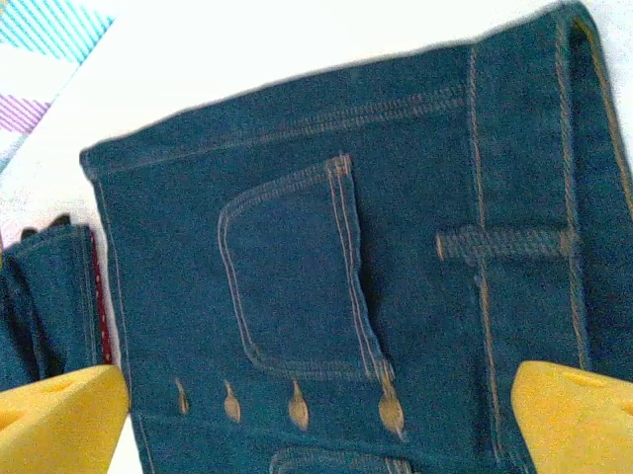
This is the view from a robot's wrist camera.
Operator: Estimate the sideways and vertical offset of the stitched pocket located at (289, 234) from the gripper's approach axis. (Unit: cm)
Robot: left: 1.8, then down: 4.1
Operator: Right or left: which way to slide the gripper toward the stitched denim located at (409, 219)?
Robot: right
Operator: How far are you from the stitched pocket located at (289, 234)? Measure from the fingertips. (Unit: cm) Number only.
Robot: 17.4
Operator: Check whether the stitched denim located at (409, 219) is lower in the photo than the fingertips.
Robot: no
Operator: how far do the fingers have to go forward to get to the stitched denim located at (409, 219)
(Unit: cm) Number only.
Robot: 12.6
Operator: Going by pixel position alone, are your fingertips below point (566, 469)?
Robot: no
